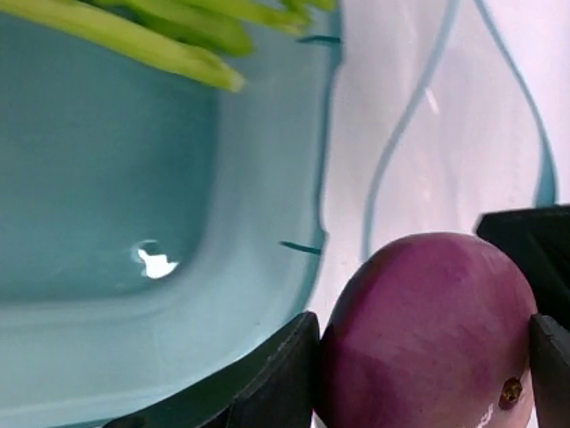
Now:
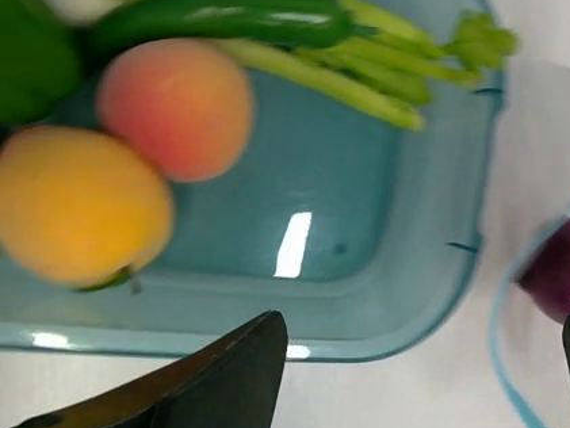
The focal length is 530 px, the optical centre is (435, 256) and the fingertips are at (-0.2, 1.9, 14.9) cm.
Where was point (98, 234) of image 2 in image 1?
out of view
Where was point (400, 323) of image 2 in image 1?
[224, 351]
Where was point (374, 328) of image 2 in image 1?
[195, 359]
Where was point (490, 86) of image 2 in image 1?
[324, 33]
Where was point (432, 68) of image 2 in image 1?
[243, 6]
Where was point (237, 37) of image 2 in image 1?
out of view
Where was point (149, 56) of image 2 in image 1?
out of view
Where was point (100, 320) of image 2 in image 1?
out of view
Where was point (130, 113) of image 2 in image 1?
out of view
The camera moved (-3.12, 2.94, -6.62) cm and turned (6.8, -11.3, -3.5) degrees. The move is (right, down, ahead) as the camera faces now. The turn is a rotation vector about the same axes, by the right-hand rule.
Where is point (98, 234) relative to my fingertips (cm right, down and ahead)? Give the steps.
Match in image 1: out of view, so can't triangulate
Estimated depth ≈ 24.7 cm
Right of the camera ≈ -15.9 cm
Down from the camera ≈ -1.1 cm
From the fingertips = (right, down, depth) - fingertips = (-15.9, -1.1, 24.7) - (-0.2, 1.9, 14.9) = (-15.7, -3.0, 9.8) cm
Is that point where the fingertips would close? no
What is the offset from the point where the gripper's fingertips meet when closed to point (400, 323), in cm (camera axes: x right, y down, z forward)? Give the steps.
Match in image 1: (224, 351)
Lens distortion: small
Without the rotation = (224, 351) rotated by (-6.8, 11.3, 3.5) degrees = (327, 401)
Shift in y = 401 - 323 = 78 px
Pixels from centre = 401 - 256 = 145 px
Depth = (focal length × move down - pixels from centre × move ahead) / shift = (530 × 2.94 - 145 × (-6.62)) / 78 = (1558.2 - (-959.9)) / 78 = 2518.1 / 78 = 32.3 cm
Right of the camera = (x - centre x) × depth / focal length = (400 - 435) × 32.3 / 530 = -2.1 cm
Down from the camera = (y - centre y) × depth / focal length = (323 - 256) × 32.3 / 530 = 4.1 cm
From the fingertips = (right, down, depth) - fingertips = (-2.1, 4.1, 32.3) - (-0.2, 1.9, 14.9) = (-1.9, 2.2, 17.4) cm
Is that point where the fingertips would close? no
